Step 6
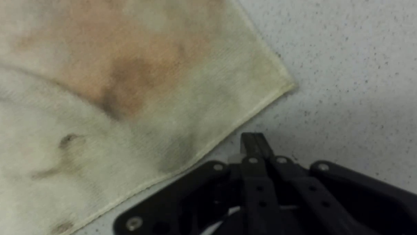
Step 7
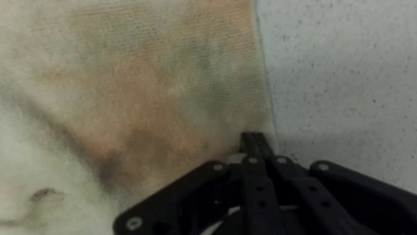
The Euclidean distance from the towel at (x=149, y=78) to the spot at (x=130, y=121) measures 2.8 cm.
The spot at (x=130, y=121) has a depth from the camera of 14.8 cm.
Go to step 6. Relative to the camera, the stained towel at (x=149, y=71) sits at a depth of 16.6 cm.
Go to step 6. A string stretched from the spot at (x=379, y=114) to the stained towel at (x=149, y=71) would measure 18.4 cm.
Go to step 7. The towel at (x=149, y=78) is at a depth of 14.4 cm.
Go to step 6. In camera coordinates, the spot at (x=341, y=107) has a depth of 19.9 cm.
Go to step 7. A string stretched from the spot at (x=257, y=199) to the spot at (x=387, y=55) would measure 15.8 cm.
